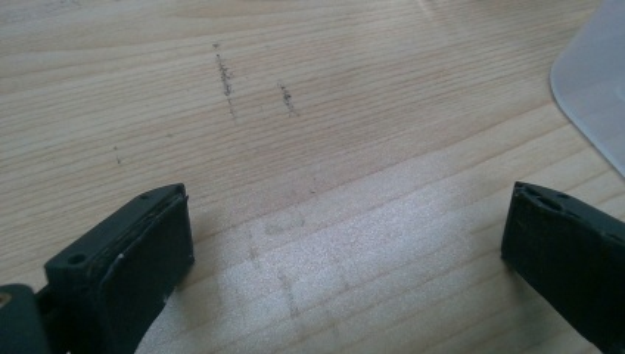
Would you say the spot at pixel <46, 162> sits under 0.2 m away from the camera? yep
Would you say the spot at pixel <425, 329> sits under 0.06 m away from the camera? nope
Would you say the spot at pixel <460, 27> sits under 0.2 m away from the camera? yep
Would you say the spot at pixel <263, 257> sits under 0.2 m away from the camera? yep
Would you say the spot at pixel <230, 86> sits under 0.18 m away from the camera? yep
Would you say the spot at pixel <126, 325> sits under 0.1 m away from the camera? yep
